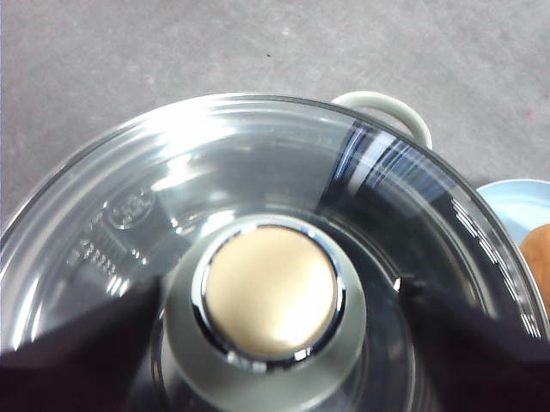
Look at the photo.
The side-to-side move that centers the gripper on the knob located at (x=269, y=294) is 4 millimeters left.
